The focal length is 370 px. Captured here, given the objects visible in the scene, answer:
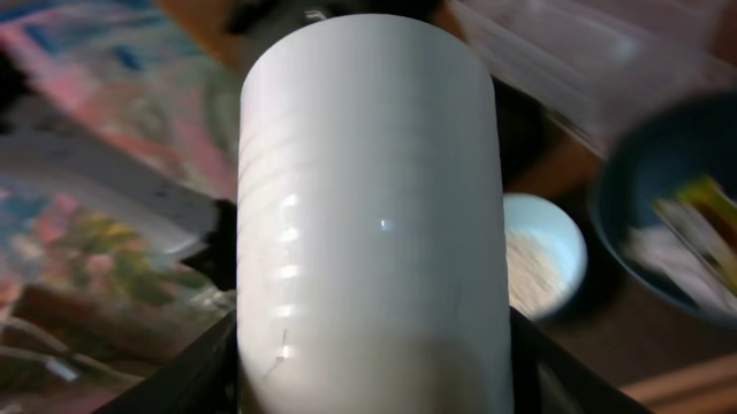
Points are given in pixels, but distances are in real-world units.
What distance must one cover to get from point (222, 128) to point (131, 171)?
2.118 feet

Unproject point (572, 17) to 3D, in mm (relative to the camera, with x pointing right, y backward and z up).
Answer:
(280, -498, 253)

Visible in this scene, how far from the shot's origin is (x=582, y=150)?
0.398m

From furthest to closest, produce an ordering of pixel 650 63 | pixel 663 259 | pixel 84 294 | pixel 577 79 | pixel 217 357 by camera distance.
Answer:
pixel 84 294
pixel 577 79
pixel 650 63
pixel 663 259
pixel 217 357

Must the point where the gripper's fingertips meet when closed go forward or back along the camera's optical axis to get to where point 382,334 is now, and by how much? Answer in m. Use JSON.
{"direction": "back", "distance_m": 0.026}

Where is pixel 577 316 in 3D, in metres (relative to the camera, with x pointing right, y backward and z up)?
(0.183, -0.319, -0.096)

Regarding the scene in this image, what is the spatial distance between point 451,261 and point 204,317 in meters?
1.748

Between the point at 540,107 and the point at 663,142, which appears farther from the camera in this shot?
the point at 540,107

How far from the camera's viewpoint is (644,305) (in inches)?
11.72

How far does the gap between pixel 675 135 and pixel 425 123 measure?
1.159 ft

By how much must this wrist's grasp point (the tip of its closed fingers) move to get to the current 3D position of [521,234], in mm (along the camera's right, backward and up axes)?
(155, -276, 6)

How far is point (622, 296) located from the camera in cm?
30.9

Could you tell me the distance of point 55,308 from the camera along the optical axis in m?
1.306

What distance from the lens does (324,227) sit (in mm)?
74

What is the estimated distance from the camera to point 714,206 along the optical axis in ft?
0.900

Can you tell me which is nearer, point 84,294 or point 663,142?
point 663,142

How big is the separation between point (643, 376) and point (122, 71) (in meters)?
1.038

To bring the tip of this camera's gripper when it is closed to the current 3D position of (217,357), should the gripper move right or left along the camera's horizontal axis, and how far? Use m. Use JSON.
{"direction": "left", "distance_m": 0.029}

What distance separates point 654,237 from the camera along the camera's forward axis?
0.308 m

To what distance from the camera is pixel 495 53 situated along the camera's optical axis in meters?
0.549

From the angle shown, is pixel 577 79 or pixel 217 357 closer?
pixel 217 357

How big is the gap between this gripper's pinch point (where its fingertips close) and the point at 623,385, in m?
0.287

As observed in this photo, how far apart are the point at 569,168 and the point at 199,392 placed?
417mm

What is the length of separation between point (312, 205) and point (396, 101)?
0.029 metres

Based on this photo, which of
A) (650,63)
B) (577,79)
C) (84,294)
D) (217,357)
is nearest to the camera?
(217,357)

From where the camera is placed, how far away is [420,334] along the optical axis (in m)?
0.070

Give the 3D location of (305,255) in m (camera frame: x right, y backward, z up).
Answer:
(-0.012, -0.074, -0.010)
